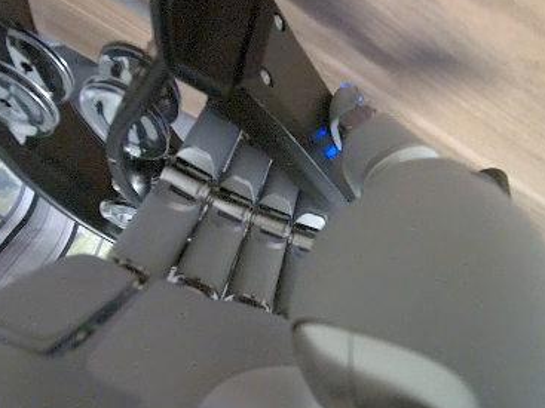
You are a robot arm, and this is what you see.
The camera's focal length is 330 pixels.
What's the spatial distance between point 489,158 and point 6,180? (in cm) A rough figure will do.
~58 centimetres.

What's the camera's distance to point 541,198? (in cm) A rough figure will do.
~27 centimetres.

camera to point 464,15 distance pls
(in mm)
~152 millimetres.

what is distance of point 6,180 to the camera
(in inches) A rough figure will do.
~18 inches.

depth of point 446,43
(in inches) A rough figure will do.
~7 inches.

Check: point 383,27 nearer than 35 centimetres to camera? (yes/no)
Yes.

